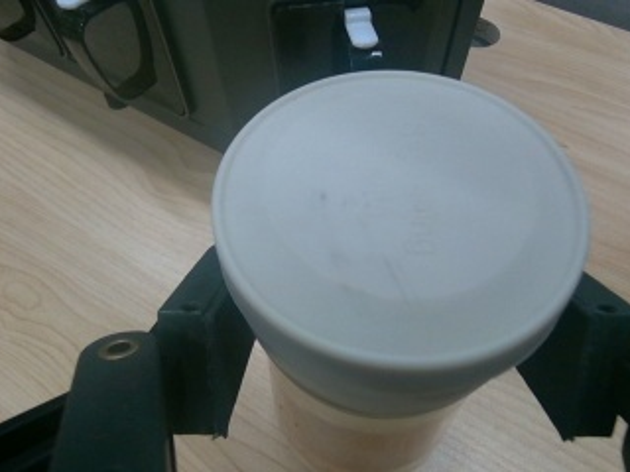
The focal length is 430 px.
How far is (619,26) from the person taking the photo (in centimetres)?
142.9

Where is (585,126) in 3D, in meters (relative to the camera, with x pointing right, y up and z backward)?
(0.195, 0.079, -0.297)

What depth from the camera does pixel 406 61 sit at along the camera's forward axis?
219mm

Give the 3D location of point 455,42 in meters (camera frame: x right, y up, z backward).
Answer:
(0.072, 0.100, -0.216)

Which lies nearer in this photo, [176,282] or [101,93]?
[176,282]

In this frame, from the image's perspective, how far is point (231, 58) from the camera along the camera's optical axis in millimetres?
204

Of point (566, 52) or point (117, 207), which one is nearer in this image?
point (117, 207)

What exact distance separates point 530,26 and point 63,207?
1.289ft

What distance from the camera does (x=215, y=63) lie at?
0.676ft

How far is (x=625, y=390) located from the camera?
66 mm

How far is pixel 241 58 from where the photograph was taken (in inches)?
8.06

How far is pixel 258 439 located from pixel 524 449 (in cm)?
12.0

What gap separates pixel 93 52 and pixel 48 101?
4.89 inches

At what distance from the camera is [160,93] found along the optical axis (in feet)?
0.84

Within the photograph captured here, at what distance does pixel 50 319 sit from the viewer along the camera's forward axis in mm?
224

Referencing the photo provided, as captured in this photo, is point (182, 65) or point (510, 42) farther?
point (510, 42)

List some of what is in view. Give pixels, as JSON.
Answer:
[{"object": "spice jar", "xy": [398, 227]}]

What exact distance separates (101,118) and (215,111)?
0.11 metres
